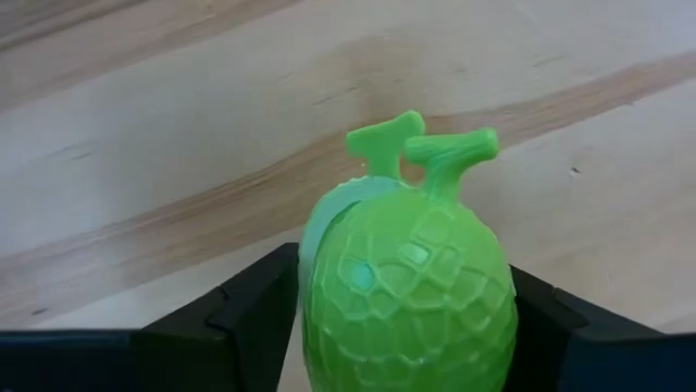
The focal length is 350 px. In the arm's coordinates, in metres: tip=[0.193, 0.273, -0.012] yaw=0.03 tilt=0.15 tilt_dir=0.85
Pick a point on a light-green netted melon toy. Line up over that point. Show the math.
Light-green netted melon toy: at (408, 294)
Spot straight below the gripper: (383, 260)
Gap right in the picture ≈ -0.004 m
Gap up in the picture ≈ 0.012 m (measured parallel to the ground, though from here the point appears below the landing spot)
Picture right, in the arm's axes = (cos(yaw), sin(yaw)) = (cos(0.03), sin(0.03)) = (1.000, 0.030)
Picture up, in the arm's axes = (-sin(yaw), cos(yaw)) = (-0.030, 1.000)
Move = gap right × picture right + gap up × picture up = -0.004 × (1.000, 0.030) + 0.012 × (-0.030, 1.000) = (-0.004, 0.012) m
Goal = tip + move = (0.193, 0.273) + (-0.004, 0.012) = (0.189, 0.285) m
Distance to move = √((-0.004)² + 0.012²) = 0.013 m
Lined up before moving (within 0.02 m)? 0.013 < 0.02, so yes
